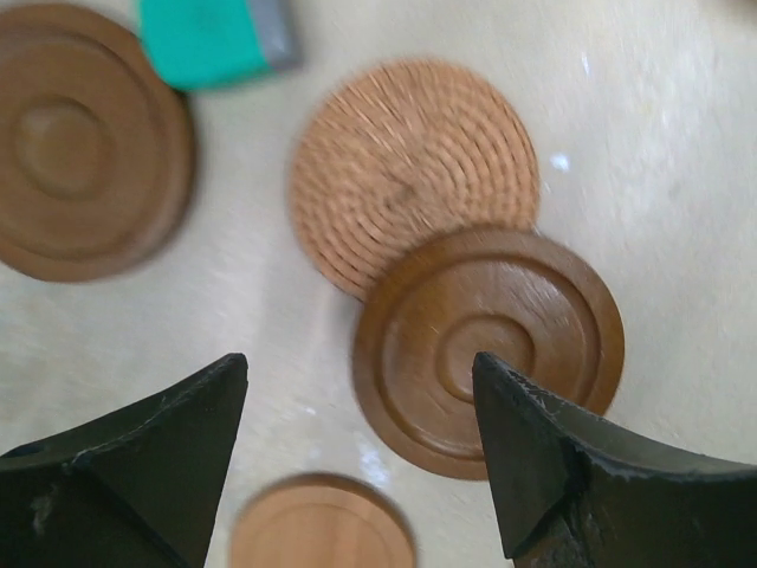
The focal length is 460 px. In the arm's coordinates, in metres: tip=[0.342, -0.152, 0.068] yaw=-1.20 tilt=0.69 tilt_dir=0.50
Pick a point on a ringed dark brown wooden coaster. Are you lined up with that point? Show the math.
Ringed dark brown wooden coaster: at (511, 295)
Spot straight below the gripper: (373, 334)
Offset right in the picture ≈ 0.056 m
Offset up in the picture ≈ 0.016 m
Picture right, in the arm's axes = (cos(yaw), sin(yaw)) = (cos(-1.20), sin(-1.20)) = (0.362, -0.932)
Picture up, in the arm's axes = (-sin(yaw), cos(yaw)) = (0.932, 0.362)
Move = offset right × picture right + offset up × picture up = 0.056 × (0.362, -0.932) + 0.016 × (0.932, 0.362) = (0.035, -0.046) m
New position = tip + move = (0.342, -0.152) + (0.035, -0.046) = (0.377, -0.198) m
Length of the move = √(0.035² + (-0.046)²) = 0.058 m
Lined up (within 0.02 m)? 0.058 ≥ 0.02, so no
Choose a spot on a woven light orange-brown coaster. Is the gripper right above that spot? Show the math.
Woven light orange-brown coaster: at (416, 154)
Spot straight below the gripper: (373, 334)
Offset right in the picture ≈ 0.016 m
Offset up in the picture ≈ 0.072 m
Picture right, in the arm's axes = (cos(yaw), sin(yaw)) = (cos(-1.20), sin(-1.20)) = (0.362, -0.932)
Picture up, in the arm's axes = (-sin(yaw), cos(yaw)) = (0.932, 0.362)
Move = offset right × picture right + offset up × picture up = 0.016 × (0.362, -0.932) + 0.072 × (0.932, 0.362) = (0.073, 0.011) m
New position = tip + move = (0.342, -0.152) + (0.073, 0.011) = (0.415, -0.141) m
Length of the move = √(0.073² + 0.011²) = 0.074 m
Lined up (within 0.02 m)? 0.074 ≥ 0.02, so no
